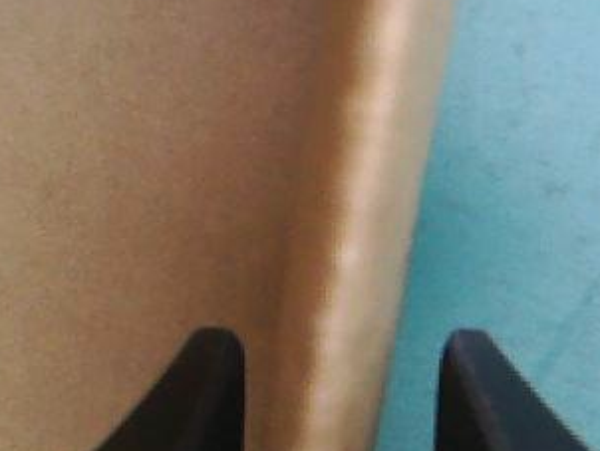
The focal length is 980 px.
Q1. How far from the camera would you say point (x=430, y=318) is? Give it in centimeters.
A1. About 19.7 centimeters.

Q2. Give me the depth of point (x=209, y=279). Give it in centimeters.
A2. About 19.2 centimeters.

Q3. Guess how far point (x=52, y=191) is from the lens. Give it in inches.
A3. About 7.5 inches.

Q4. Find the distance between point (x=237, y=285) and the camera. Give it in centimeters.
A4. About 19.2 centimeters.

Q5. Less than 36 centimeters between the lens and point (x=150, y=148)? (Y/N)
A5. Y.

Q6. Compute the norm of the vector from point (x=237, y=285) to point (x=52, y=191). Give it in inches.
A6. About 1.6 inches.

